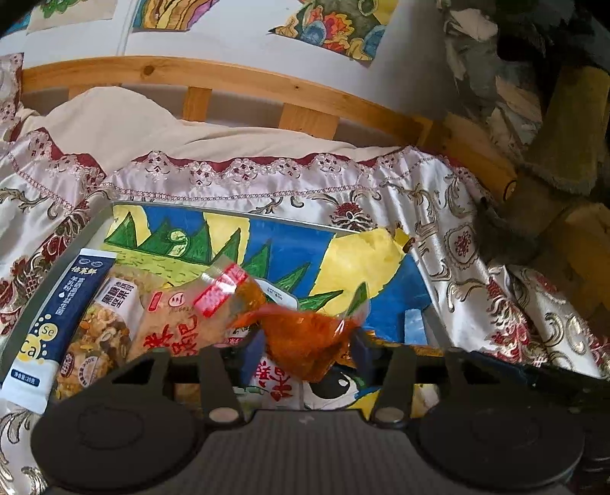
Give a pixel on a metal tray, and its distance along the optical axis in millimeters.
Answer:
[229,214], 311 millimeters

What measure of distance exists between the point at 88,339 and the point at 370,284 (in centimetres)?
27.3

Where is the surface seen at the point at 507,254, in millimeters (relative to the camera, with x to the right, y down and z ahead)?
(265, -14, 307)

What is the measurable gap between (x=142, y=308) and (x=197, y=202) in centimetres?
19.5

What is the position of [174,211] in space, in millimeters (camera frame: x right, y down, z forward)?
(-153, -61, 296)

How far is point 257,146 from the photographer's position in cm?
43.7

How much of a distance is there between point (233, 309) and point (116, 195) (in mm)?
246

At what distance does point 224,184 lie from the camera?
1.264 ft

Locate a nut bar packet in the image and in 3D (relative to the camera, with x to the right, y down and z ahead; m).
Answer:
(103,328), at (-0.143, 0.044, 0.157)

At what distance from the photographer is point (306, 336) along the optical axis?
0.479 ft

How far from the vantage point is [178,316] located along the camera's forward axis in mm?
182

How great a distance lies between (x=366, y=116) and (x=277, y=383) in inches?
21.55

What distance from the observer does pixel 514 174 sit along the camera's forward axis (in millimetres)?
390

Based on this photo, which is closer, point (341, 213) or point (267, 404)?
point (267, 404)

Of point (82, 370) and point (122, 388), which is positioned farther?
point (82, 370)

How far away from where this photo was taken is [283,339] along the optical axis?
0.146 m

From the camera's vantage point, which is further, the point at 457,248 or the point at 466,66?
the point at 466,66

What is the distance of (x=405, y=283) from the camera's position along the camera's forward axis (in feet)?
0.944

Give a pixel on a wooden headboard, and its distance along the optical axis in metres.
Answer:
(229, 76), 0.419 metres

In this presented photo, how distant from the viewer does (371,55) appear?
490 mm
